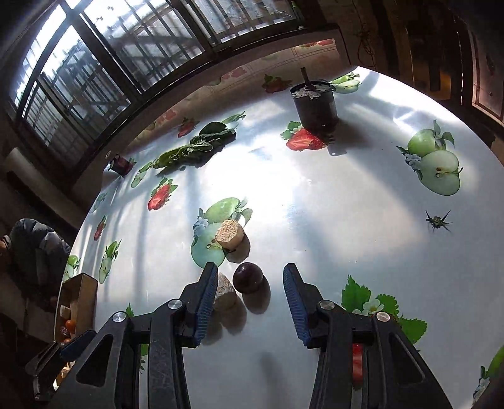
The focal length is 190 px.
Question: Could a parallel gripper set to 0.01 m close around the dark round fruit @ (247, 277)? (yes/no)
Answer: no

